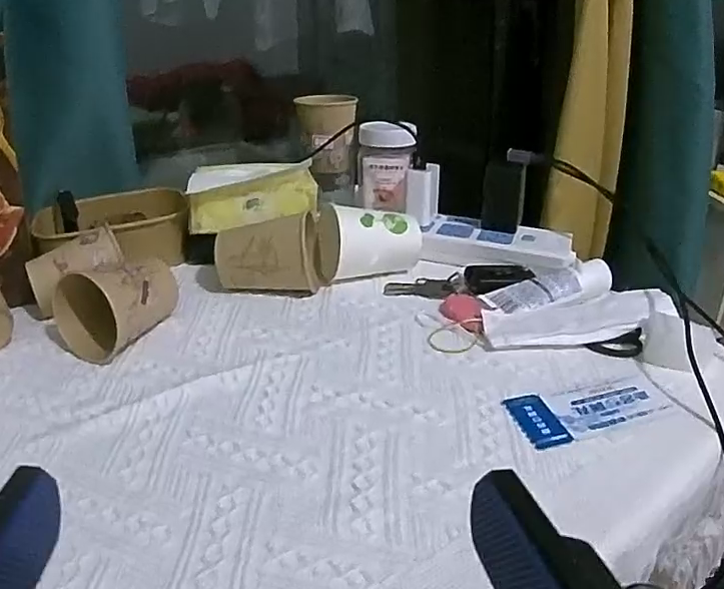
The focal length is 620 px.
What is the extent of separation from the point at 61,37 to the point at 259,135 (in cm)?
65.2

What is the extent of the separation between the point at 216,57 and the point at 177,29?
0.102 meters

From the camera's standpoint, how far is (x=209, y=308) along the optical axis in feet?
1.722

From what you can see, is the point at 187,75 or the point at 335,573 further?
the point at 187,75

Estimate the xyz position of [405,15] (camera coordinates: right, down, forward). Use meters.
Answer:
(0.108, -0.593, 1.220)

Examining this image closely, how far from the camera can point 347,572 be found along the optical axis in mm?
275

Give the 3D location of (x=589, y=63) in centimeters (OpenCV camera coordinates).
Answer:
(37.9, -36.9, 90.2)

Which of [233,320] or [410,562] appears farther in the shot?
[233,320]

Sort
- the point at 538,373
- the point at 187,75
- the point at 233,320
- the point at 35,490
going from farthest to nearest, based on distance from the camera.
the point at 187,75, the point at 233,320, the point at 538,373, the point at 35,490

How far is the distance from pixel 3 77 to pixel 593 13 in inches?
33.47

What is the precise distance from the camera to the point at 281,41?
1256mm

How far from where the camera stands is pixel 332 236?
1.755ft

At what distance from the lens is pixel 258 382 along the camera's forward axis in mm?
424

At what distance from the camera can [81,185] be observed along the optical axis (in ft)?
2.019

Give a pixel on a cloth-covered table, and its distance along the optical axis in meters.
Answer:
[253,438], 0.367 meters

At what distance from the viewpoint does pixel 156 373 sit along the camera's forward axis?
42.9 centimetres

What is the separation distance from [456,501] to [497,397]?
0.105m

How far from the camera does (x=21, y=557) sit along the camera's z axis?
8.5cm
